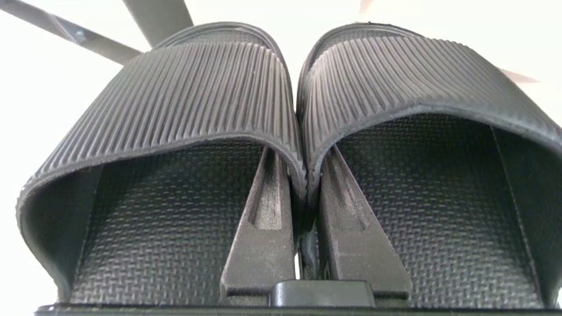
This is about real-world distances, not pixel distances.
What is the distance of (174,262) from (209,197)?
2.6 centimetres

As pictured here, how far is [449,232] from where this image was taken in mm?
104

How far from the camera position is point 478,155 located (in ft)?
0.388

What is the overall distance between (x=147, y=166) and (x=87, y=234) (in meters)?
0.032

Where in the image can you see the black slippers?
(202, 104)

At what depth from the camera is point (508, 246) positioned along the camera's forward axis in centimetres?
10.0

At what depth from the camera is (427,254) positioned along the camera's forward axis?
10.1cm

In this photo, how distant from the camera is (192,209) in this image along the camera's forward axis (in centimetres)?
10.9

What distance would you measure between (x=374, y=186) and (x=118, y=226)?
9.8cm

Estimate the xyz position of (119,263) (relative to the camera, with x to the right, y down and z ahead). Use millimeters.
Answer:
(-56, 37, 99)

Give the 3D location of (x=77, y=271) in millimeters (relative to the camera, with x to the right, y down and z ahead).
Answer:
(-70, 39, 98)

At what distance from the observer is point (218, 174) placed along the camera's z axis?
0.379ft

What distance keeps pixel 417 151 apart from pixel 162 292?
0.110 meters

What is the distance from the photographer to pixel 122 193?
11.1 cm

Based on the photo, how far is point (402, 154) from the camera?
0.119m
